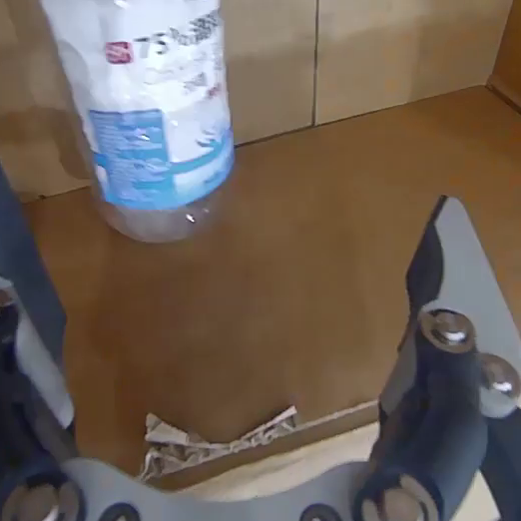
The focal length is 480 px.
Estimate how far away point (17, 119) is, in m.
0.222
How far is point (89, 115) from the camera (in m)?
0.168
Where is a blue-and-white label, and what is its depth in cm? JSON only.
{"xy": [142, 41], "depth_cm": 15.1}
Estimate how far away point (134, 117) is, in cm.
16.6
